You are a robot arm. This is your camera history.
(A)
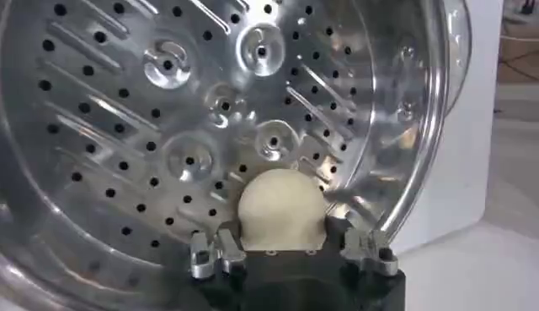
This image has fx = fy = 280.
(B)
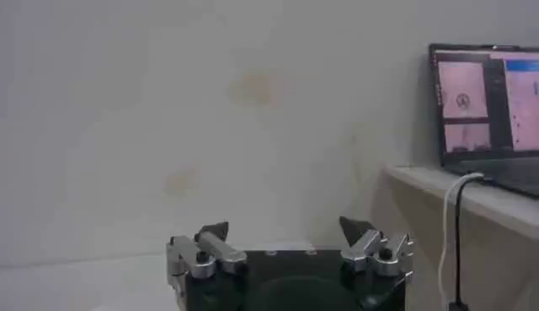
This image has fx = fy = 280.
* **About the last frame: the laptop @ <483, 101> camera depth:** 58.8 centimeters
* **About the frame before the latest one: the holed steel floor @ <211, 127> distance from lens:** 21.7 centimeters
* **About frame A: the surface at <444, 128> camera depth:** 49.3 centimeters
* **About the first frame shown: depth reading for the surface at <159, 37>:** 19.0 centimeters
